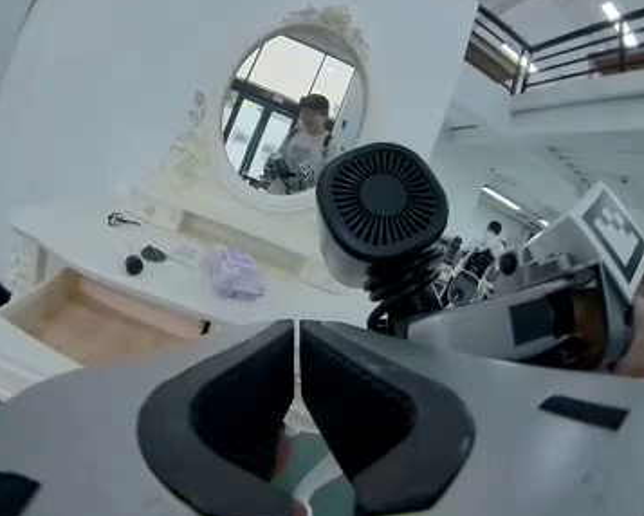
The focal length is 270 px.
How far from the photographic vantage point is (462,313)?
5.12 inches

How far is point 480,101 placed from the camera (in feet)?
9.12

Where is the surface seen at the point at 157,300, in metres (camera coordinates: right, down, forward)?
(-0.306, 0.093, 0.471)

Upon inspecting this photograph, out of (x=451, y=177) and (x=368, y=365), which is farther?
(x=451, y=177)

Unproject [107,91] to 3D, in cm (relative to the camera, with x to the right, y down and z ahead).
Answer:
(-71.6, -52.5, 62.2)

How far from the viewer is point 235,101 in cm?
74.1

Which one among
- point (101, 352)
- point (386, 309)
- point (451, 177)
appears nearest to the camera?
point (386, 309)

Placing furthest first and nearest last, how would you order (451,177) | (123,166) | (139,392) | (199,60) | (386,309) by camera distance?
1. (451,177)
2. (123,166)
3. (199,60)
4. (386,309)
5. (139,392)

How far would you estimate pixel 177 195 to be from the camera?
74.6 centimetres

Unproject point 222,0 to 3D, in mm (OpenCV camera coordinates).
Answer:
(-304, -807, 581)

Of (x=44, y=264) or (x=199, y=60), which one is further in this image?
(x=199, y=60)

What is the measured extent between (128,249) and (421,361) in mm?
592

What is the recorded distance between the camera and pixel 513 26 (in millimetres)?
2470

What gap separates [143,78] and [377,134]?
814mm

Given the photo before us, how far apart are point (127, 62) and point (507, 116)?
399.2 cm

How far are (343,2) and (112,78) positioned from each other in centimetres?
83.6

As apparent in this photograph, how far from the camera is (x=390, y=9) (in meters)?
0.70

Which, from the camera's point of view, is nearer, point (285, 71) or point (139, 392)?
point (139, 392)

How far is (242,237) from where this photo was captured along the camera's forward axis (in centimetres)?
77.3

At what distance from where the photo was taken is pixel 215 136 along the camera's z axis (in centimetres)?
73.6

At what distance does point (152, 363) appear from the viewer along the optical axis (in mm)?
73

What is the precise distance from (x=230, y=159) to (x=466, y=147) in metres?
4.65

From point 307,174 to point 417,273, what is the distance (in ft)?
2.66
